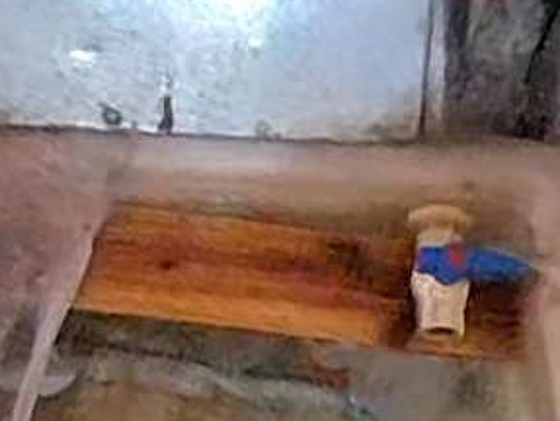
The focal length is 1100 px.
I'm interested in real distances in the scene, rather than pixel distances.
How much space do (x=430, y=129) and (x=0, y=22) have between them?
1.092 feet

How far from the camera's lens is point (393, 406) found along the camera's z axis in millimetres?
888

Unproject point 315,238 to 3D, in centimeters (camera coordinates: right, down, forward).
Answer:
(2.7, 2.2, 83.9)

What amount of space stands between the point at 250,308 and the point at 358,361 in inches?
4.58

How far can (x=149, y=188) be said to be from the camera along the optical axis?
820mm

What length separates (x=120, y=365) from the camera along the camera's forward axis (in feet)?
2.937

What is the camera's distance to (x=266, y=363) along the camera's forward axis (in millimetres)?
899

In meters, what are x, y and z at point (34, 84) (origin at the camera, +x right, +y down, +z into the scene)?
(-0.183, -0.094, 0.821)

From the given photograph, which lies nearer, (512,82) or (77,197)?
(77,197)

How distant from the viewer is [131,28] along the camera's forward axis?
819 mm

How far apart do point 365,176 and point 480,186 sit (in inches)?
3.46

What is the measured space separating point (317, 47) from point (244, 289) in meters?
0.191

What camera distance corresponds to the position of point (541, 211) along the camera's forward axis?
82.9 cm

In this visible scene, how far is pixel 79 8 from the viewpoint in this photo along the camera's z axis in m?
0.816

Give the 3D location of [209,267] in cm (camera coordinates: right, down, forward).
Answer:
(-5.3, 4.3, 82.9)

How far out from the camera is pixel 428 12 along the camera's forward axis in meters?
0.835

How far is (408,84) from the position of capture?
0.840m

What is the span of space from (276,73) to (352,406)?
0.278 m

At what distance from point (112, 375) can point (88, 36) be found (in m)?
0.275
